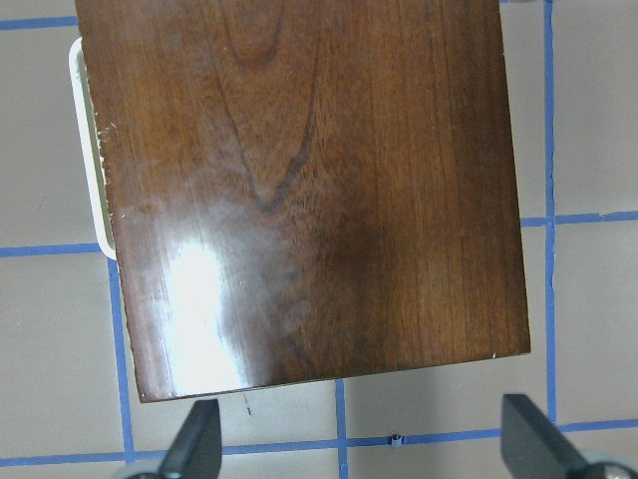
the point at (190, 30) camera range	283 mm
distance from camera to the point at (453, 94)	289 mm
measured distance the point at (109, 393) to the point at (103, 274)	134 mm
